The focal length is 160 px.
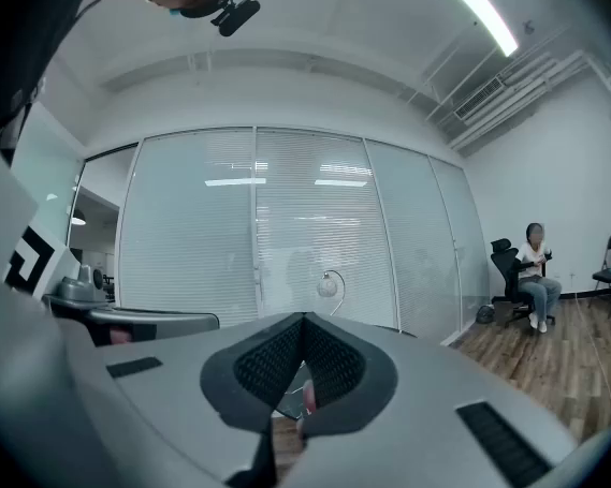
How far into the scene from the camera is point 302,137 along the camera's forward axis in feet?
4.32

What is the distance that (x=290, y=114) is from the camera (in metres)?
1.32

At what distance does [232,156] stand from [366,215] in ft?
4.03

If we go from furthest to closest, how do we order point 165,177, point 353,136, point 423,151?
point 423,151
point 353,136
point 165,177

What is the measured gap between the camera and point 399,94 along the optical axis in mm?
1782

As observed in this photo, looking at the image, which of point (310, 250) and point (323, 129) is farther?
point (323, 129)

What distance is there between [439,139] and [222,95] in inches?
126.78

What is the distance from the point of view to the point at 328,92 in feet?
4.92

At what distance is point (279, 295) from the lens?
1.07 m

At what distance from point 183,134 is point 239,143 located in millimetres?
578

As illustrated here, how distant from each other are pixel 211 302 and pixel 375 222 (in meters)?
1.40

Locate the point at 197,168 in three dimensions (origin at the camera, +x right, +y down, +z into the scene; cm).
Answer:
(-86.0, -58.1, 105.5)

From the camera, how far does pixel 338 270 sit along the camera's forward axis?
1.19 meters

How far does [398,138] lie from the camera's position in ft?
5.30

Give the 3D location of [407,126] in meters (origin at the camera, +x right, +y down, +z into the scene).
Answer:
(1.465, -1.664, 1.729)

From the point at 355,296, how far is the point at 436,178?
1899 millimetres

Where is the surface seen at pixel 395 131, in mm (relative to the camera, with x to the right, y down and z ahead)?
(1167, -1434, 1632)

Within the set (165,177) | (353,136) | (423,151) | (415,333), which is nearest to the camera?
(165,177)

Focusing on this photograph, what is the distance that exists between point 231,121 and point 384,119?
1.85 m

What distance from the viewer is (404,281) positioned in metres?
1.29

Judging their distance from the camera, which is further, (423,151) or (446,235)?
(423,151)

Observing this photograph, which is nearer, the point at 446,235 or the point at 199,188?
the point at 199,188

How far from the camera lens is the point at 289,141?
50.38 inches
